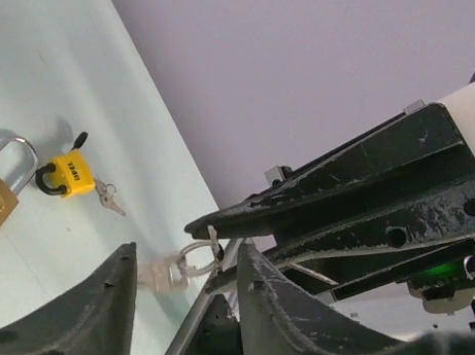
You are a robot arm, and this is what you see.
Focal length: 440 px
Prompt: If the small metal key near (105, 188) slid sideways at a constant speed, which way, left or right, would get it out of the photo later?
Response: right

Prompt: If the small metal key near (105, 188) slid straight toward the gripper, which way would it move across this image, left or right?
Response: right

